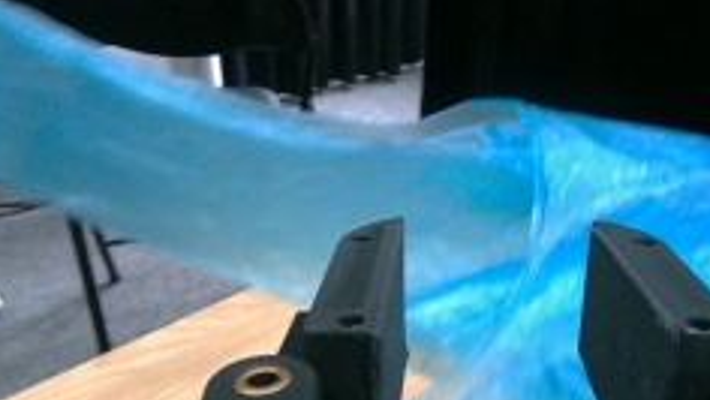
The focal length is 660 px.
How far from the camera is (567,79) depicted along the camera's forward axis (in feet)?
5.03

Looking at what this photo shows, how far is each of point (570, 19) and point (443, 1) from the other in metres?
0.30

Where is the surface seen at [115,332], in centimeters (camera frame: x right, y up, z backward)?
(-50.2, -28.4, -143.4)

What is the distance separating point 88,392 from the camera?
17.77 inches

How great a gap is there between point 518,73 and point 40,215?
132.7 cm

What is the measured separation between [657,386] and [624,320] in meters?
0.01

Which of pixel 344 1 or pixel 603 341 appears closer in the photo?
pixel 603 341

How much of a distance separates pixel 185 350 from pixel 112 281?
118.7cm

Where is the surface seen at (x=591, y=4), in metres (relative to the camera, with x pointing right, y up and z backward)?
(0.530, 0.438, -1.450)

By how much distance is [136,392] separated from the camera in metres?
0.45

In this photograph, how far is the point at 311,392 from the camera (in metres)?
0.07

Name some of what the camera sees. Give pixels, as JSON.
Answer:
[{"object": "bag", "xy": [175, 181]}]

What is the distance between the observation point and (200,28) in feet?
3.42

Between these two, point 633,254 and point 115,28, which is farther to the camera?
point 115,28

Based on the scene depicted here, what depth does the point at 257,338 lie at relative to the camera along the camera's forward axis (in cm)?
49.5

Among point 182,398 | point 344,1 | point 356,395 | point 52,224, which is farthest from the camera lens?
point 344,1

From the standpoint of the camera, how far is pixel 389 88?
273.3 centimetres

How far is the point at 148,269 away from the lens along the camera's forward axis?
164.5 centimetres
